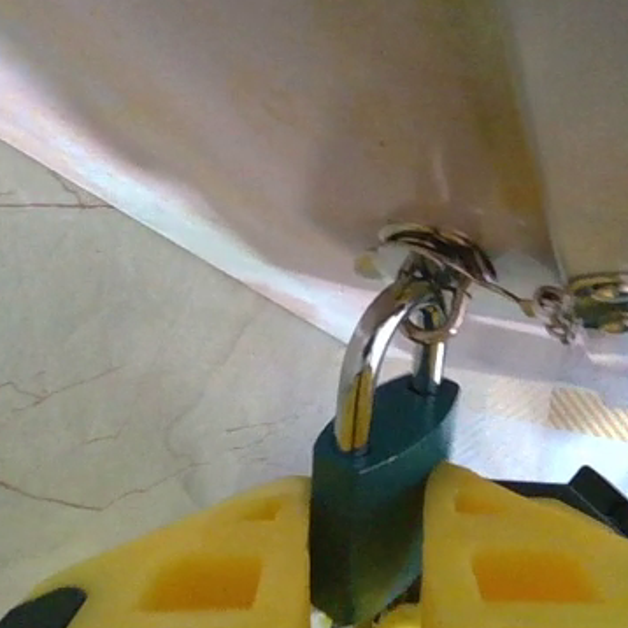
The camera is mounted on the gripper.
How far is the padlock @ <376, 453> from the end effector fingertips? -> Something like 0.015 m.
